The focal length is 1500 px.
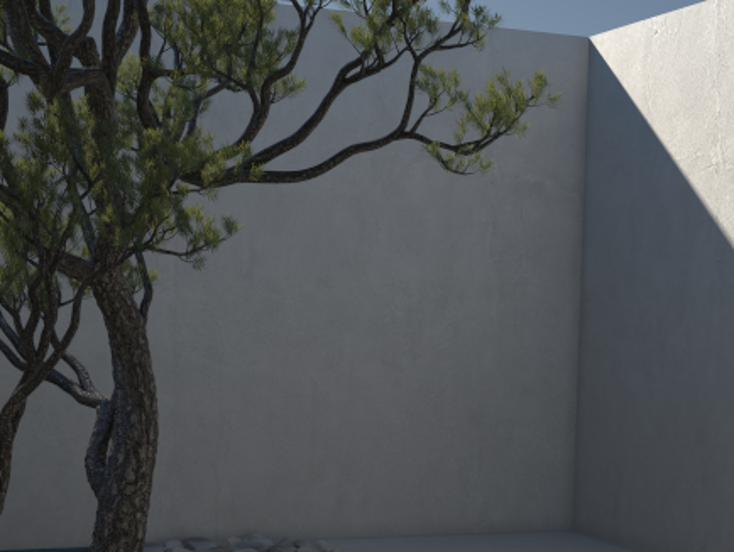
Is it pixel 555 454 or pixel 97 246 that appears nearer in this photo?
pixel 97 246

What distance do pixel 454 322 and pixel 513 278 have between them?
0.43 metres

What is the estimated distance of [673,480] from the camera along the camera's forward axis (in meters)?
7.40

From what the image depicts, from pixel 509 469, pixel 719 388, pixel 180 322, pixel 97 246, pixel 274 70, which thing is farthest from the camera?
pixel 509 469

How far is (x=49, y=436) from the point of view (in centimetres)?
732

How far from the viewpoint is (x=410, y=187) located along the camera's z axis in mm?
8006

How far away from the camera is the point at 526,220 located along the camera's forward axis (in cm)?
825

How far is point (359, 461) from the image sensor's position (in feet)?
25.9

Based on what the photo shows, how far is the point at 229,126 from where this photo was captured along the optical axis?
7662 mm

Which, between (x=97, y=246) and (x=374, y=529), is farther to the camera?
(x=374, y=529)

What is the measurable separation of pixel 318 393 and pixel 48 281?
12.9ft

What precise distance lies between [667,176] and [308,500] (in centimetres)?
249

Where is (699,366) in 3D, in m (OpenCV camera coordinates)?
(1.62, 0.44, 7.23)

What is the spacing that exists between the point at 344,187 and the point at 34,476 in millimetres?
2159

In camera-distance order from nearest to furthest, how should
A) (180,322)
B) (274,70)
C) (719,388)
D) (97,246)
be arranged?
1. (274,70)
2. (97,246)
3. (719,388)
4. (180,322)

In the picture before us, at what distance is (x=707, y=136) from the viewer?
726cm

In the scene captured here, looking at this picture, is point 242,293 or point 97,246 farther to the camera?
point 242,293

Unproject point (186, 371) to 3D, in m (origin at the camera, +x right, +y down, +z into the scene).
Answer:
(-0.91, 0.48, 7.57)

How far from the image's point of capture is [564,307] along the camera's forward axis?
27.3 feet

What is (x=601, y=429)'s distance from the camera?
8.09 meters

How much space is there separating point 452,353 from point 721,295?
1.62 metres

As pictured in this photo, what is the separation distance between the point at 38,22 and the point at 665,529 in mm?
4566

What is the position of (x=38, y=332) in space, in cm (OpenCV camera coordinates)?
(-159, 28, 731)
